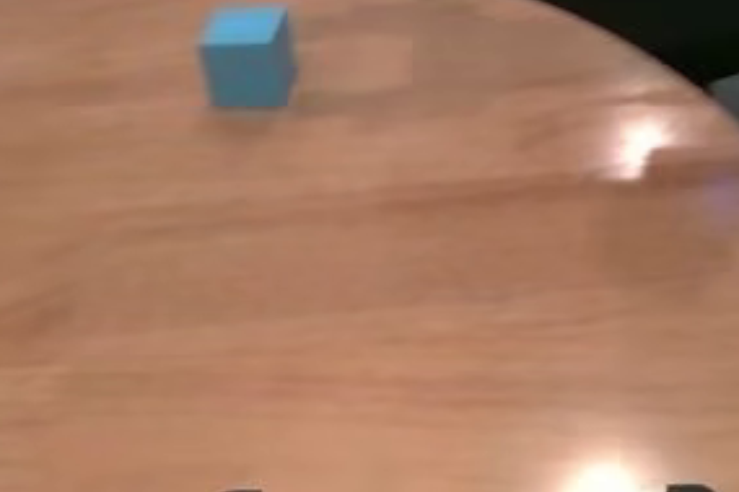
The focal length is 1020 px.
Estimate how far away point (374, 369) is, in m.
0.294
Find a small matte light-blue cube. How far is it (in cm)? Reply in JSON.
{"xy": [247, 60], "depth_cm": 39.6}
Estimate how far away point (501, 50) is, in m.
0.428
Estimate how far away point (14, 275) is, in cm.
34.3
